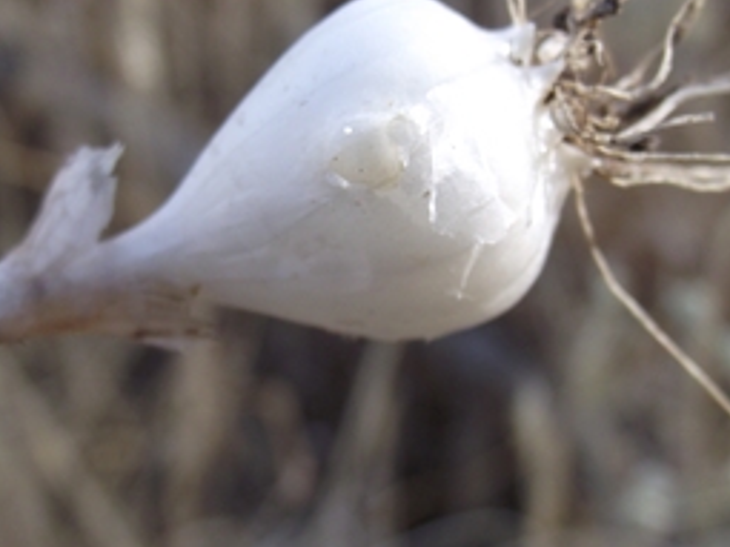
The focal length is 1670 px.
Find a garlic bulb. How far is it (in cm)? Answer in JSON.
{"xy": [370, 181], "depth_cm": 6.8}
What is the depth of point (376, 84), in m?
0.069
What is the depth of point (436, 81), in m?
0.070
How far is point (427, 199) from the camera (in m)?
0.068
